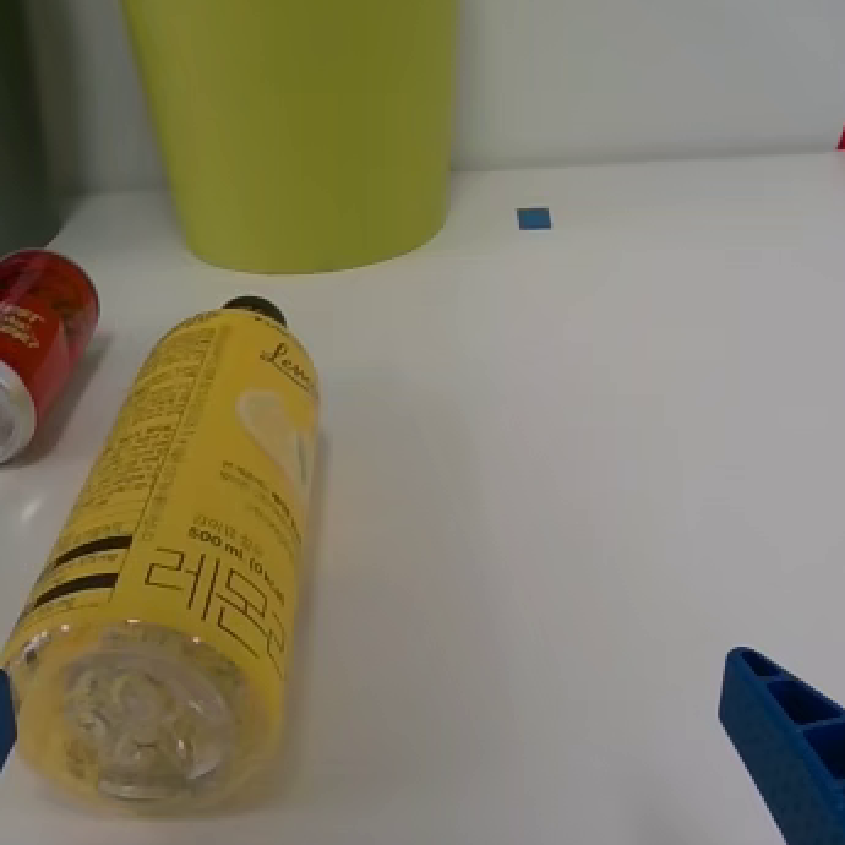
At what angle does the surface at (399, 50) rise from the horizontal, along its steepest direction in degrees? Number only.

87

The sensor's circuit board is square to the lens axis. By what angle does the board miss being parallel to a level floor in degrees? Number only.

59

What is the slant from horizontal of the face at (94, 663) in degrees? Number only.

78

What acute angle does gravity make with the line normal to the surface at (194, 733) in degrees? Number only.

85

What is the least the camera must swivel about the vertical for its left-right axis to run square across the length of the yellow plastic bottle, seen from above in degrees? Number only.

4

